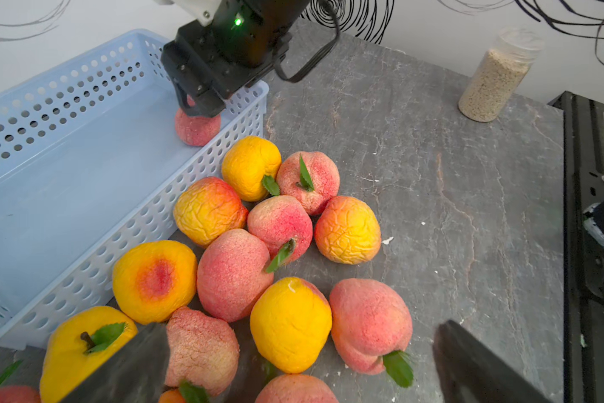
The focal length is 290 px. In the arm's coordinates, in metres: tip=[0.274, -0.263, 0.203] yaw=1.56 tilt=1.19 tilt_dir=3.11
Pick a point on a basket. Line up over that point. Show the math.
Basket: at (48, 178)
Going straight down, the gripper lands at: (288, 388)
Offset right in the picture ≈ -0.308 m
Offset up in the picture ≈ 0.207 m
Picture right, in the arm's axes = (cos(yaw), sin(yaw)) = (cos(1.56), sin(1.56)) = (0.011, 1.000)
Picture up, in the arm's axes = (-sin(yaw), cos(yaw)) = (-1.000, 0.011)
Move = offset right × picture right + offset up × picture up = -0.308 × (0.011, 1.000) + 0.207 × (-1.000, 0.011) = (-0.210, -0.306) m
Goal = tip + move = (0.274, -0.263) + (-0.210, -0.306) = (0.064, -0.569) m
Distance to move = √((-0.210)² + (-0.306)²) = 0.371 m
Lined up before moving (within 0.02 m)? 0.371 ≥ 0.02, so no
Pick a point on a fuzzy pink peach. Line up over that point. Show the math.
Fuzzy pink peach: at (232, 278)
Going straight down, the gripper lands at: (288, 388)
Offset right in the picture ≈ -0.049 m
Offset up in the picture ≈ 0.068 m
Picture right, in the arm's axes = (cos(yaw), sin(yaw)) = (cos(1.56), sin(1.56)) = (0.011, 1.000)
Picture up, in the arm's axes = (-sin(yaw), cos(yaw)) = (-1.000, 0.011)
Move = offset right × picture right + offset up × picture up = -0.049 × (0.011, 1.000) + 0.068 × (-1.000, 0.011) = (-0.069, -0.048) m
Goal = tip + move = (0.274, -0.263) + (-0.069, -0.048) = (0.205, -0.311) m
Distance to move = √((-0.069)² + (-0.048)²) = 0.084 m
Lined up before moving (within 0.02 m)? 0.084 ≥ 0.02, so no
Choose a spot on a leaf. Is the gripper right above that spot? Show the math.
Leaf: at (397, 359)
Going straight down, the gripper lands at: (288, 388)
Offset right in the picture ≈ 0.077 m
Offset up in the picture ≈ 0.015 m
Picture right, in the arm's axes = (cos(yaw), sin(yaw)) = (cos(1.56), sin(1.56)) = (0.011, 1.000)
Picture up, in the arm's axes = (-sin(yaw), cos(yaw)) = (-1.000, 0.011)
Move = offset right × picture right + offset up × picture up = 0.077 × (0.011, 1.000) + 0.015 × (-1.000, 0.011) = (-0.014, 0.077) m
Goal = tip + move = (0.274, -0.263) + (-0.014, 0.077) = (0.260, -0.186) m
Distance to move = √((-0.014)² + 0.077²) = 0.078 m
Lined up (within 0.02 m)? 0.078 ≥ 0.02, so no
